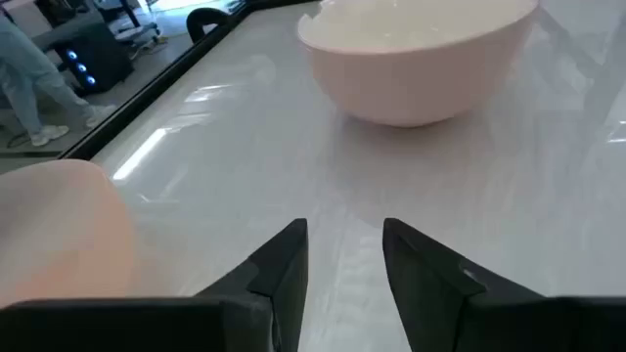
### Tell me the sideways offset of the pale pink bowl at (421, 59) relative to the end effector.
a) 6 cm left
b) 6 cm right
b)

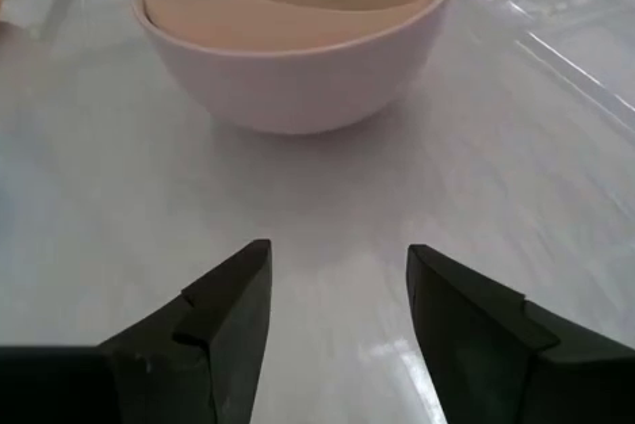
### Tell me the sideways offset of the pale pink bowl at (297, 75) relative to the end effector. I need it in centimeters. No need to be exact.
1 cm left

